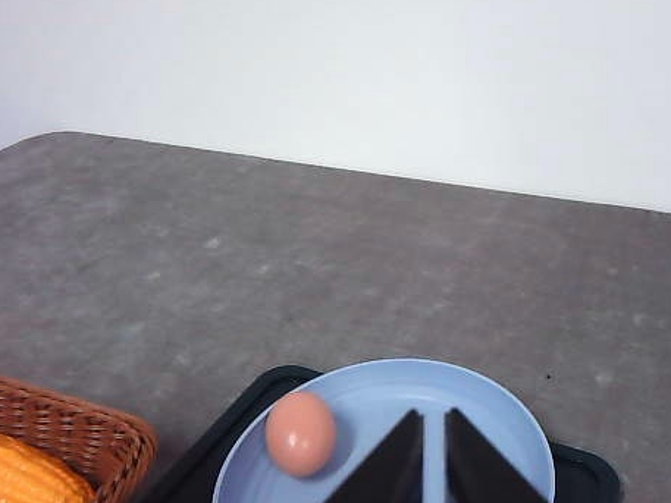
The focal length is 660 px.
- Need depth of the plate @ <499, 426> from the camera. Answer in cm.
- About 43.6 cm from the camera.
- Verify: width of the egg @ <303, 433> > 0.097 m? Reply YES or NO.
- NO
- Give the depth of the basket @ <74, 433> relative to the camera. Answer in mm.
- That's 406 mm.
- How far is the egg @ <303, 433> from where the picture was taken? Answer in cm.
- About 40.9 cm.
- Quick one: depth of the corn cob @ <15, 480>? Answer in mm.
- It's roughly 368 mm from the lens.
